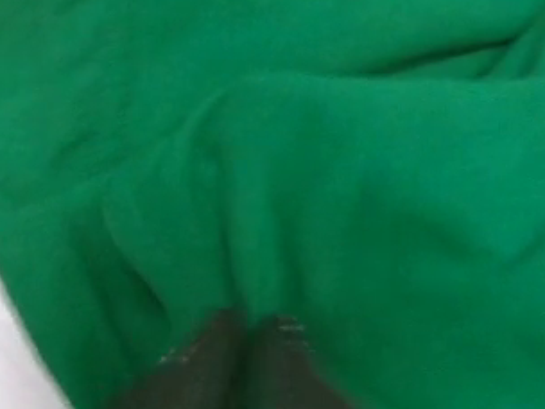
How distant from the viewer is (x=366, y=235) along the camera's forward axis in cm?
14.1

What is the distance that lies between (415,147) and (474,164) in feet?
0.039

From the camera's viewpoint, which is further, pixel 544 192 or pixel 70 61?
pixel 70 61

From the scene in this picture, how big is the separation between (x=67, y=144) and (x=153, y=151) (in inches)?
0.88

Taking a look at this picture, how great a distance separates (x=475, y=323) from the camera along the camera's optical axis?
0.451 feet

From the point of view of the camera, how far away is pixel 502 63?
156 millimetres

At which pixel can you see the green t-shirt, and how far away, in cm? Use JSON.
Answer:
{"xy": [420, 156], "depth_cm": 13.7}

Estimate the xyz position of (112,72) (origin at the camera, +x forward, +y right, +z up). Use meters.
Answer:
(0.164, -0.037, 0.030)

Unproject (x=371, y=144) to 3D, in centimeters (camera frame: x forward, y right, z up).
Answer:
(13.9, 2.0, 1.2)

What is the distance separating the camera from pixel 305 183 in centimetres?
14.3

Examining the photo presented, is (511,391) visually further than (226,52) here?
No

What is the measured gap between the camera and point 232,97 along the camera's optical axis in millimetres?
149

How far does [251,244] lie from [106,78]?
0.054m

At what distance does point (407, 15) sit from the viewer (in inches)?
6.25

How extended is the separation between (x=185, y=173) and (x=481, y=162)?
0.060 m

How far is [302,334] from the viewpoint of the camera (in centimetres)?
14.2

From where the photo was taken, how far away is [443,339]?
139 mm

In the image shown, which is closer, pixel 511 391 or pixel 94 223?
pixel 511 391
